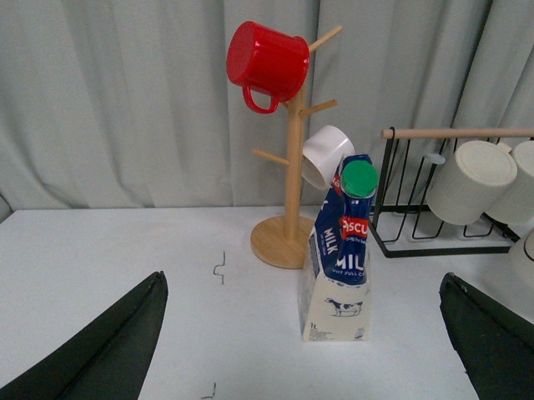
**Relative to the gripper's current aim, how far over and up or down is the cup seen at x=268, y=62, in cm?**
0.8 to the left, then 2.7 up

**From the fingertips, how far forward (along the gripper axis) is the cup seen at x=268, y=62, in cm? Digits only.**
28.7

